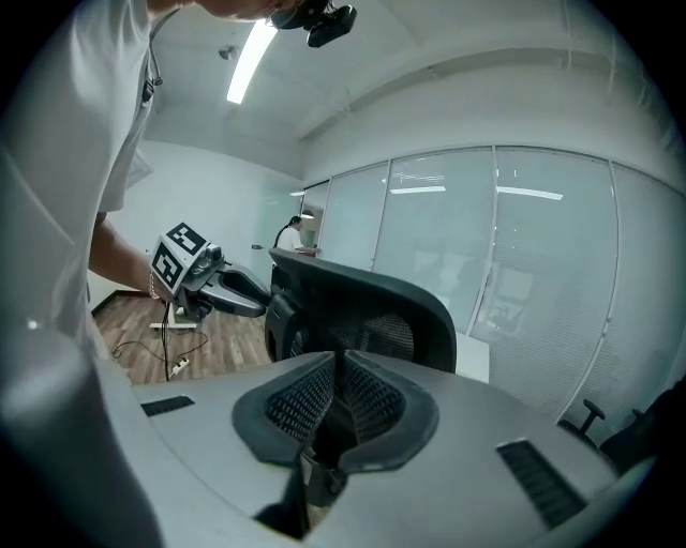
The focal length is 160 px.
(1) is the point at <218, 352> further away than 3m from cam
Solution: Nope
(2) is the point at <370, 169> further away than 0.9m from cam
Solution: Yep
(3) is the point at <249, 356> further away than 3m from cam
Solution: Nope
(4) is the point at <400, 236> further away than 1m from cam
Solution: Yep
(5) is the point at <434, 230> further away than 0.8m from cam
Solution: Yep
(6) is the point at <220, 223> further away than 1m from cam
Solution: Yep
(7) At what distance from the camera does the point at <450, 162> appear (metres)?
Solution: Approx. 1.13m
(8) The point at <218, 352> to the point at <434, 230>, how far (metres)?
Solution: Approx. 2.31m
